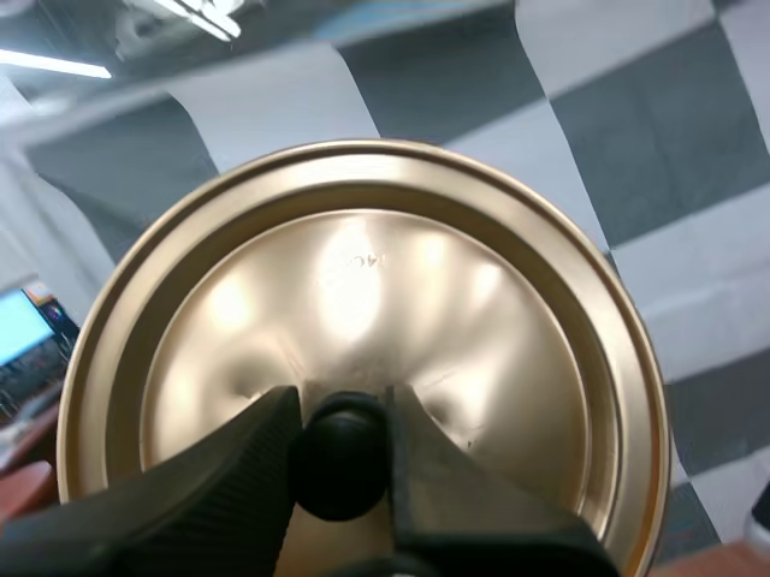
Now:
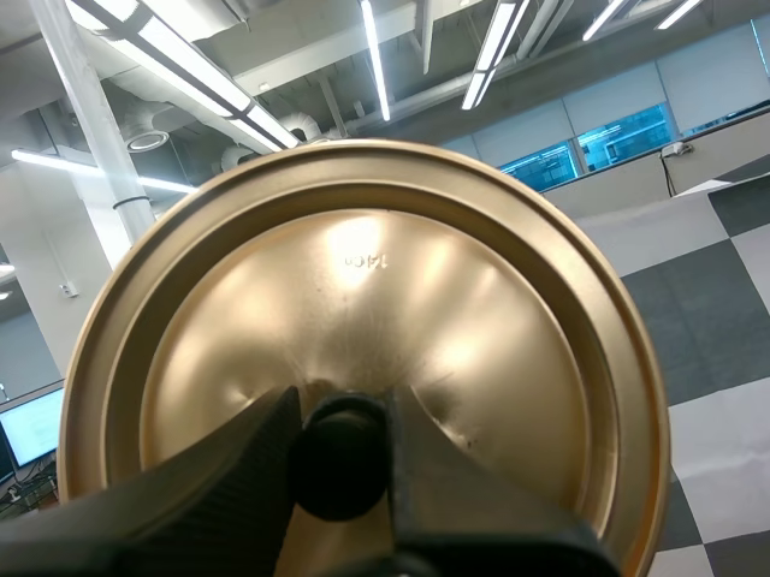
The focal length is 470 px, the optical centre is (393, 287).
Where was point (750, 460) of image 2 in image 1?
[717, 291]
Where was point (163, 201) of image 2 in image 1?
[52, 84]
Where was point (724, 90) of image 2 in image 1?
out of view
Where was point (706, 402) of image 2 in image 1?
[676, 230]
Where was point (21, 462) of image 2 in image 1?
out of view
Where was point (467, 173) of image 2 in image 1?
moved
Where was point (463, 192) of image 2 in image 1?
moved
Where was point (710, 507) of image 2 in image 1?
[671, 346]
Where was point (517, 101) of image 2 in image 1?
out of view
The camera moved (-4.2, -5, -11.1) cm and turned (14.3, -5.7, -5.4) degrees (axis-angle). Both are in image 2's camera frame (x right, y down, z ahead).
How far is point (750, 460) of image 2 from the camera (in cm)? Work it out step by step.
Same point in image 1: (717, 291)
Lens distortion: small
Without the rotation = (717, 291) rotated by (-14.3, 5.7, 5.4) degrees = (800, 454)
Parallax in x = 800 - 750 = 50 px
Pixels from centre = 800 - 393 = 407 px
Depth = (focal length * move right - pixels from centre * move ahead) / parallax = (470 * (-4.2) - 407 * (-11.1)) / 50 = (-1974 - (-4517.7)) / 50 = 2543.7 / 50 = 50.9 cm
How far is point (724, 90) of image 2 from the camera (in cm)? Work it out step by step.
Same point in image 1: out of view, so can't triangulate
Estimated depth: about 491.6 cm
